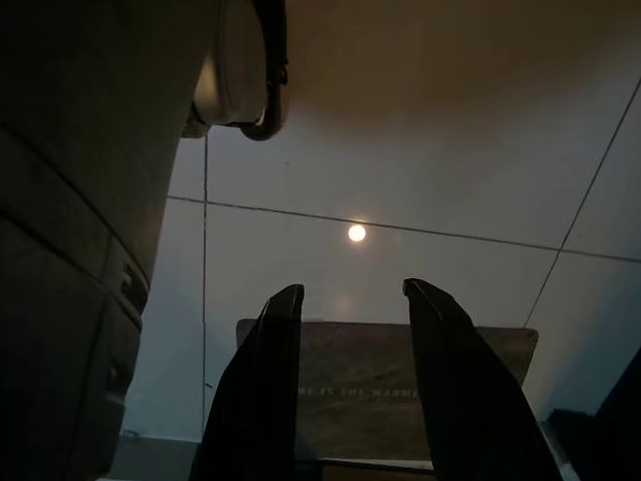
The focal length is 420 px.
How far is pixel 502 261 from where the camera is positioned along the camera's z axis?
2.169 ft

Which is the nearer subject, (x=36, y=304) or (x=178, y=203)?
(x=36, y=304)

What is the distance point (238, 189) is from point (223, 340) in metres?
0.294

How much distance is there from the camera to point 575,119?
1.819 ft

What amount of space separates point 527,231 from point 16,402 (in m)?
0.672

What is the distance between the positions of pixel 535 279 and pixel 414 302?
26.06 inches

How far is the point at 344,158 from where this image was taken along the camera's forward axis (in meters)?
0.581

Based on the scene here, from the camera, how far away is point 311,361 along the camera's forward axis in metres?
0.770

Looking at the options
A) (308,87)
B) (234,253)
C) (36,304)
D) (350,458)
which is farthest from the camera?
(350,458)

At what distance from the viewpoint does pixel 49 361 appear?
83mm

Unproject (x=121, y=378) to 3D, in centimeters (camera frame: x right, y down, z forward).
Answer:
(-4.9, 3.4, 10.4)

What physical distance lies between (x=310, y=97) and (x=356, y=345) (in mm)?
436

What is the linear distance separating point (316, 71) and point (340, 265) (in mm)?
294

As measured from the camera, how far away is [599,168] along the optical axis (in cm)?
58.8

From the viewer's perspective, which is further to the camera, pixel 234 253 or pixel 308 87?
pixel 234 253

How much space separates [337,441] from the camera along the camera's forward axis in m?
0.868

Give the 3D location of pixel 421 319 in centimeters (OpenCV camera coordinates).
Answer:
(2.4, 1.8, 9.8)

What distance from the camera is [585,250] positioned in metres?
0.651

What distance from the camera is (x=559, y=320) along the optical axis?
0.717 metres

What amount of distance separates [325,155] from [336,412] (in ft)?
1.722

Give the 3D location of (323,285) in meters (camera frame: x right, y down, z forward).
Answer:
(0.005, 0.074, 0.690)

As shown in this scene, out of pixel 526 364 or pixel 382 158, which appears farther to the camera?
pixel 526 364

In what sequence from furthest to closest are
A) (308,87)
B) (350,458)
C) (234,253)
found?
(350,458) > (234,253) > (308,87)
